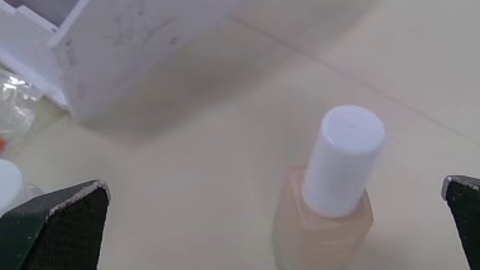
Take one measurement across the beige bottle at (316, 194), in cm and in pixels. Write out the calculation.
Actual size ≈ 3.7 cm
Opposite edges: (284, 186), (370, 208)
Apparent size = √((370 - 284)² + (208 - 186)²) = 89 px
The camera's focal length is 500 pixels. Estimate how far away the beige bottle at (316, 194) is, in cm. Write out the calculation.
Depth = focal length · actual size / apparent size = 500 · 3.7 / 89 = 20.8 cm
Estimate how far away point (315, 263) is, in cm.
23.0
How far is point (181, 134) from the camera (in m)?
0.308
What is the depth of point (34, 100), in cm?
31.8
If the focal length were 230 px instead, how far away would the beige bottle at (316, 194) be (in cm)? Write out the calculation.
Depth = focal length · actual size / apparent size = 230 · 3.7 / 89 = 9.6 cm
